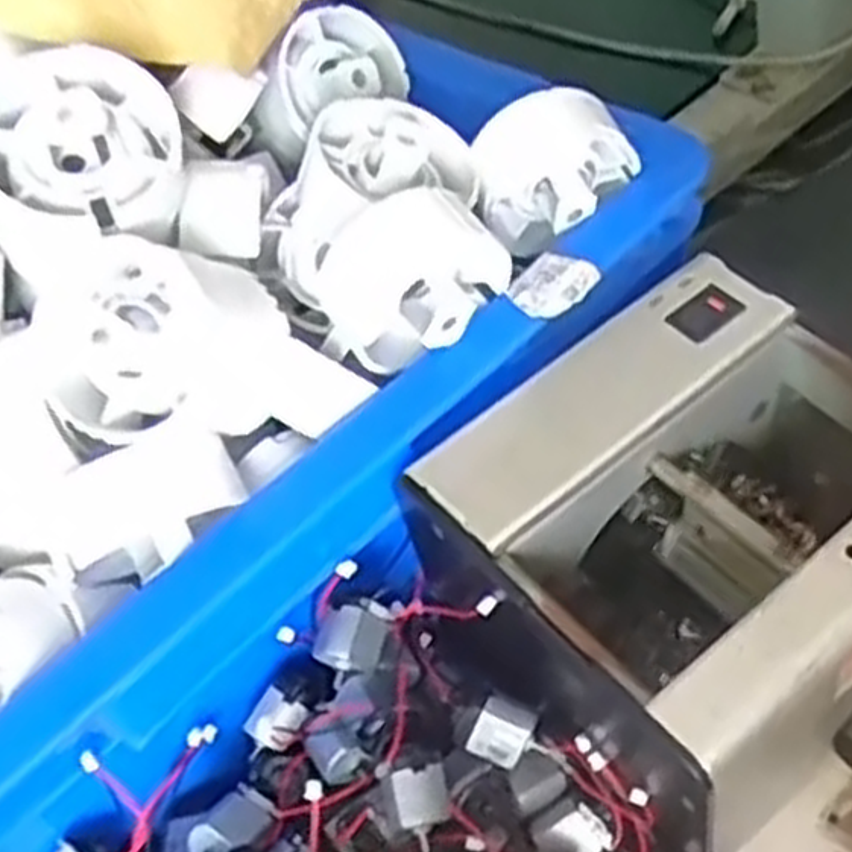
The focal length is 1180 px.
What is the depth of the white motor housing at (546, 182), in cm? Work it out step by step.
Endpoints: (478, 212), (612, 114)
Real size ≈ 5.5 cm
Size in pixels = √((612 - 478)² + (212 - 114)²) = 166 px
Distance = focal length × real size / size in pixels = 1180 × 5.5 / 166 = 39.1 cm
